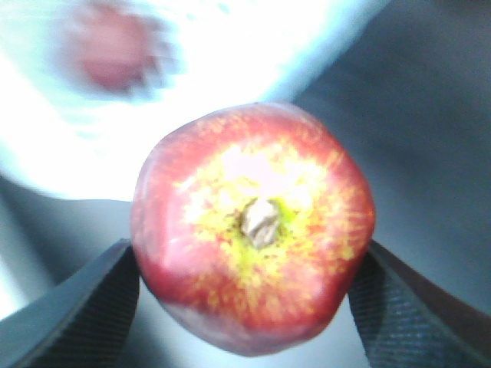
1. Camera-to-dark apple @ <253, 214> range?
3.8 inches
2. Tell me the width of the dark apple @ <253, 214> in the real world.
2.6 inches
